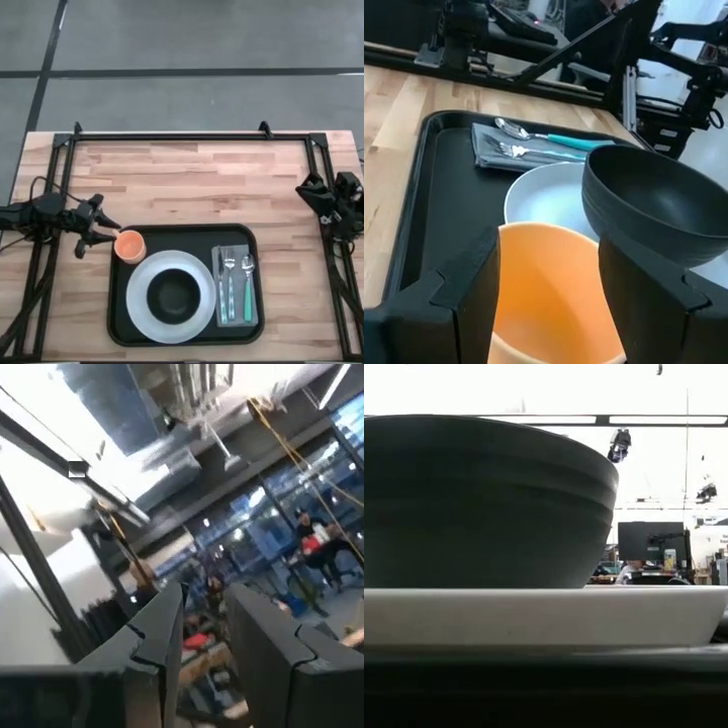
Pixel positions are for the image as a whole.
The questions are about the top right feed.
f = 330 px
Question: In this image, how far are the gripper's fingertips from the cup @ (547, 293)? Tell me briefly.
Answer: Around 11.9 centimetres to the cup @ (547, 293).

